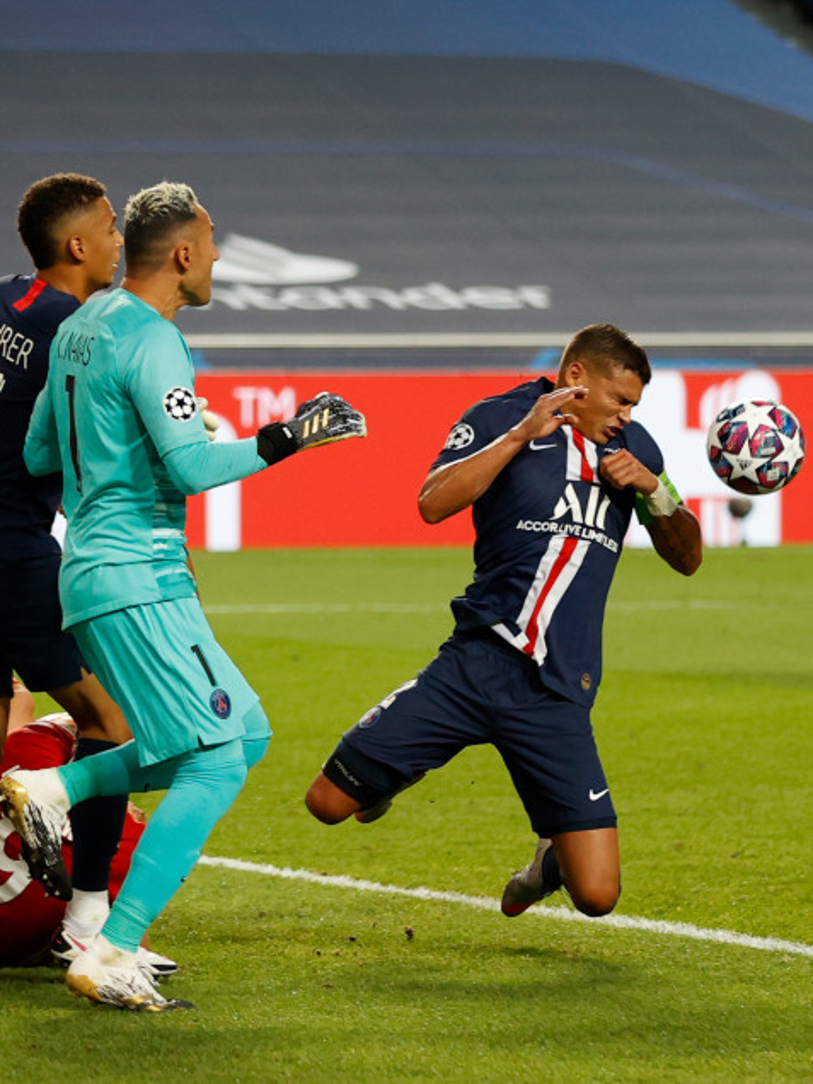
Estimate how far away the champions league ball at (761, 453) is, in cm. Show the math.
Opposite edges: (705, 447), (804, 447)
Physical size ≈ 26.8 cm
Size in the image = 804 - 705 = 99 px
Focal length ≈ 4450 px
Depth = focal length · physical size / size in the image = 4450 · 26.8 / 99 = 1204.6 cm
